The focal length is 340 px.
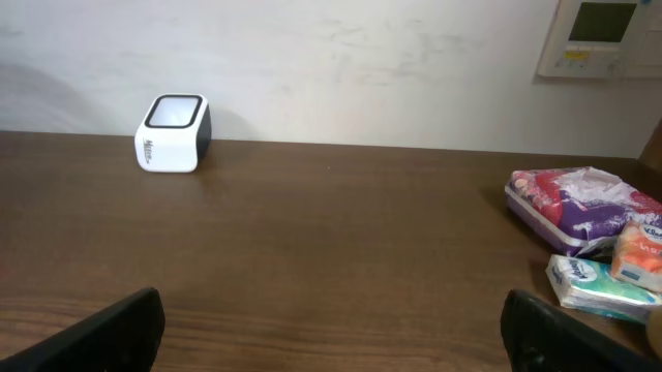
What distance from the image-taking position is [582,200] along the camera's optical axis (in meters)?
0.36

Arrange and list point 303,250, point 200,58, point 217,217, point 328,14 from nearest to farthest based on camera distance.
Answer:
point 303,250 < point 217,217 < point 328,14 < point 200,58

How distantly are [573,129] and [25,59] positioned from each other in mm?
966

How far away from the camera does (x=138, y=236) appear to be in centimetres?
37.9

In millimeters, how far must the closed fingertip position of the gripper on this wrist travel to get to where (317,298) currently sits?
227

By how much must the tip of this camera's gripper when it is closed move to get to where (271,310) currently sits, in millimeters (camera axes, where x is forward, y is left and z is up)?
(202, 50, -77)

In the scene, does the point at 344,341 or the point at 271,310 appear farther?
the point at 271,310

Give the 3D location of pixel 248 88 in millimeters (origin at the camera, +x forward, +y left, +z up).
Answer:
(582, 138, 168)

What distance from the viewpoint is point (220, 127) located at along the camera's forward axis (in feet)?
2.03

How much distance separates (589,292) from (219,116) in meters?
0.57

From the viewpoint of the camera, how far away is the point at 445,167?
0.56 m

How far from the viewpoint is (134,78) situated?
580 mm

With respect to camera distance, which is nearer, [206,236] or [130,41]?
[206,236]

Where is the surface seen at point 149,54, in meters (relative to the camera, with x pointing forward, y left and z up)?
(0.559, 0.300, 0.220)

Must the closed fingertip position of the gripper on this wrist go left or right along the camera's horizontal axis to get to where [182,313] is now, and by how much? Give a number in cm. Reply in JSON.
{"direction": "left", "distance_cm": 12.7}

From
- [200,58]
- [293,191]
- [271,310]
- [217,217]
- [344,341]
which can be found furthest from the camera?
[200,58]

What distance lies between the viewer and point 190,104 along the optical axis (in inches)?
21.09

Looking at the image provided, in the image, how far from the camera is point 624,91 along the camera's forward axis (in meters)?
0.56

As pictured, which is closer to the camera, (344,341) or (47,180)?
(344,341)

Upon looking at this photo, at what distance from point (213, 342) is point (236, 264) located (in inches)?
3.57

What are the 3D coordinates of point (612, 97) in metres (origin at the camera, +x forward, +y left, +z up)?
(0.564, -0.483, 0.149)

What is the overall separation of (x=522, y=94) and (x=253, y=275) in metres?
0.53

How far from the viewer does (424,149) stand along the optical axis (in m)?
0.62

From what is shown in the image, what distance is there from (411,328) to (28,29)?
72.7 cm

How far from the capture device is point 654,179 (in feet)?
1.79

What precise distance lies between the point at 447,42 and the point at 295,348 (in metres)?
0.50

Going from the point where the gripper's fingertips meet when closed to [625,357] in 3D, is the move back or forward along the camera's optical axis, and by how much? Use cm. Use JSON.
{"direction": "back", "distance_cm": 3.5}
